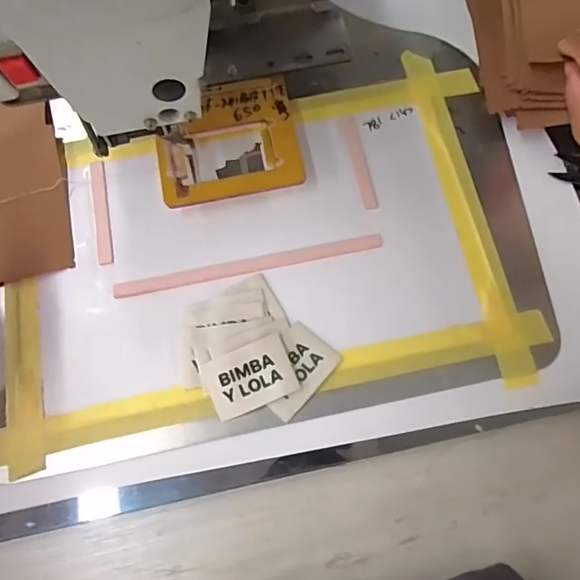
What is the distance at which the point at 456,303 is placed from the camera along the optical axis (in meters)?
0.330

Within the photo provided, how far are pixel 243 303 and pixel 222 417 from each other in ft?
0.260

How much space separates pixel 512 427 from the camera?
31.6 cm

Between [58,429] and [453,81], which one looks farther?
[453,81]

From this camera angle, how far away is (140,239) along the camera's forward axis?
34.5cm

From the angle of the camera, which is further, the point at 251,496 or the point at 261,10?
the point at 261,10

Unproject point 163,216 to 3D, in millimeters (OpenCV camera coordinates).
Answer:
(-96, -56, 350)

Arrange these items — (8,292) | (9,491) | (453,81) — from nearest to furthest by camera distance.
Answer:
(9,491)
(8,292)
(453,81)

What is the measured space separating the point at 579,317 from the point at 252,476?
9.87 inches

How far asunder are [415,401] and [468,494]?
7.3 centimetres

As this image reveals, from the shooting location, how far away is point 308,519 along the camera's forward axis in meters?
0.307

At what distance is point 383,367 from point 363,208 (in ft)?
0.401

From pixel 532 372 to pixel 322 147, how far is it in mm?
226

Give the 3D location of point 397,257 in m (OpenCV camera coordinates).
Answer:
(0.079, -0.024, 0.339)

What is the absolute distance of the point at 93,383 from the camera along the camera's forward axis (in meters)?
0.324

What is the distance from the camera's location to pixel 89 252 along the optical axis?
34.4 cm

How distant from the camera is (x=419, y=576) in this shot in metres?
0.296

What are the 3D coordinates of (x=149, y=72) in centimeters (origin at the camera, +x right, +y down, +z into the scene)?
(-7.4, -11.4, 24.2)

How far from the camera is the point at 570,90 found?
325 millimetres

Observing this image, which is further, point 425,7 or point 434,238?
point 425,7

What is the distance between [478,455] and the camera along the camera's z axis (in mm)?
314

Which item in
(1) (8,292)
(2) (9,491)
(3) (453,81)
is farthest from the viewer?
(3) (453,81)

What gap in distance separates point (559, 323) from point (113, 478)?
326 millimetres
